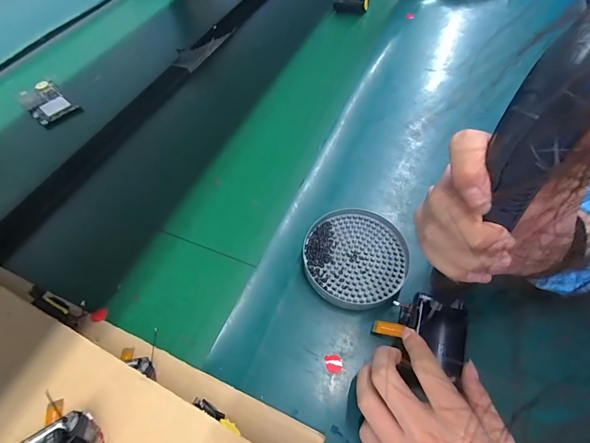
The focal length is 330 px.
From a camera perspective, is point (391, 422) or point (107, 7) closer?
point (391, 422)

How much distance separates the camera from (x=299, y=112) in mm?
710

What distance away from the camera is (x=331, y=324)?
0.335 m

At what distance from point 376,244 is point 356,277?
48 mm

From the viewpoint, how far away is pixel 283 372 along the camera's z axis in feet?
1.001

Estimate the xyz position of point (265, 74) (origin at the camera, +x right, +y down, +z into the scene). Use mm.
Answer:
(-82, -407, 911)

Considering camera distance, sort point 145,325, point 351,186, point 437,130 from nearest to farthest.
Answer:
point 145,325 < point 351,186 < point 437,130

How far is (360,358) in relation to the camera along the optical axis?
0.315 m

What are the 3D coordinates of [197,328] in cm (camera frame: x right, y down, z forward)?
(-10.4, 11.4, 34.7)

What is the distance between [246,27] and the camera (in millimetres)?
861

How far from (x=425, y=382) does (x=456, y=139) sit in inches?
6.92

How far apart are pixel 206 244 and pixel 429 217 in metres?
0.273

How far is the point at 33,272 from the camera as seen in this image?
1.261ft

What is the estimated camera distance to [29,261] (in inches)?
15.47

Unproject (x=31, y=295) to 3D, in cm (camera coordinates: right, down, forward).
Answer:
(-25.0, 7.0, 31.1)

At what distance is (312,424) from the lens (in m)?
0.282

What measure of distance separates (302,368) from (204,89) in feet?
2.032

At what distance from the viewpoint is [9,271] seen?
0.376 metres

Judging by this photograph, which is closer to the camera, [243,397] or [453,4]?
[243,397]

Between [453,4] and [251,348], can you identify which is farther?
[453,4]

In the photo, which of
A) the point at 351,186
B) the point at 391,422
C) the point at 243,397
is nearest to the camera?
the point at 391,422

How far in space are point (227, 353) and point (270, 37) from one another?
0.886 m

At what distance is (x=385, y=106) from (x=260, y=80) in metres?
0.493
